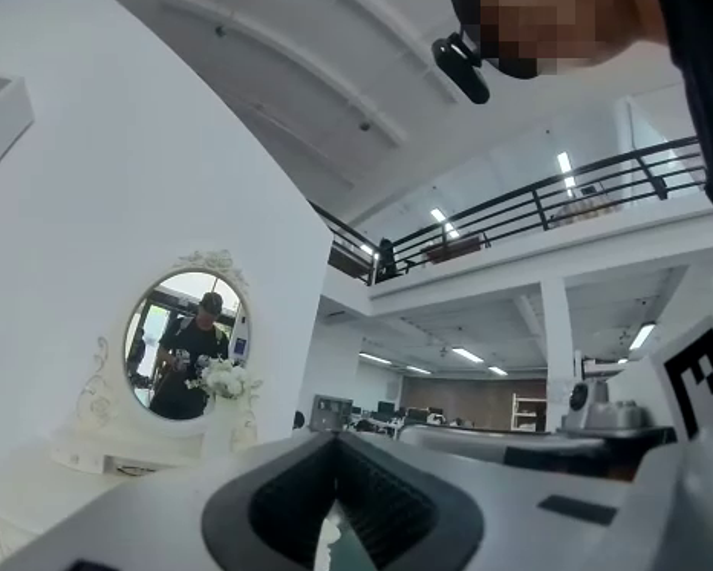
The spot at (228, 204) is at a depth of 89 centimetres.
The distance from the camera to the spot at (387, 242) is 384 centimetres.
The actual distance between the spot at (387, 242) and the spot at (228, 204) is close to 316 centimetres.
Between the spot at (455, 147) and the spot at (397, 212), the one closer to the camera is the spot at (455, 147).
